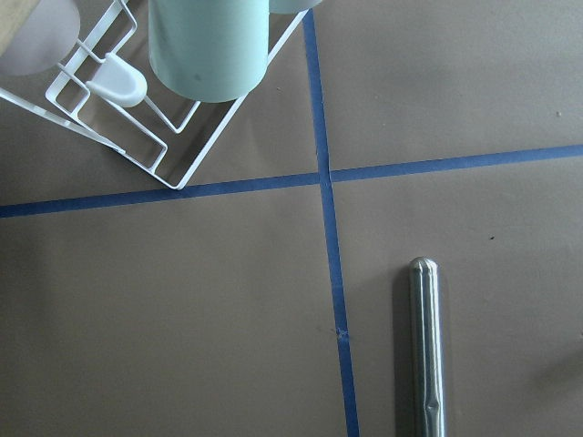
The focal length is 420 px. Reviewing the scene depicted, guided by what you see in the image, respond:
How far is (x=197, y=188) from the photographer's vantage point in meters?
0.351

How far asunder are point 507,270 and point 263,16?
28.0cm

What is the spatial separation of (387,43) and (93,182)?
27.0cm

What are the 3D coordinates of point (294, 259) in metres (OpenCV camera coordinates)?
(0.002, 0.032, 0.353)

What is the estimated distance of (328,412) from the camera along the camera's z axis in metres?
0.353

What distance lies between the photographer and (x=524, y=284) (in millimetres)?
358

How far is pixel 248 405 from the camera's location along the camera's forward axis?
35.1 centimetres

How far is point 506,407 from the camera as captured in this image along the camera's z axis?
1.173 feet

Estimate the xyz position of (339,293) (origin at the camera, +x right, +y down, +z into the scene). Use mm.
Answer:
(39, 61, 354)

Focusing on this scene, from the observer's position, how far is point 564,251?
0.359 meters

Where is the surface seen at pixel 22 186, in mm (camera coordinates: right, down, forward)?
(-221, -29, 346)

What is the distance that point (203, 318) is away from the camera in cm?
35.0

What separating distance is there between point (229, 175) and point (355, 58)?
0.144 meters

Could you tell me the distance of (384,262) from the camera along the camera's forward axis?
35.5 cm

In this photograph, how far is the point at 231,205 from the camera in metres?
0.351

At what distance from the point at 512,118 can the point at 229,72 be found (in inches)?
9.87

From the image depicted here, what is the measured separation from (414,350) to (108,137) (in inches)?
11.98

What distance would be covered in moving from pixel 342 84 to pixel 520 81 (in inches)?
5.99
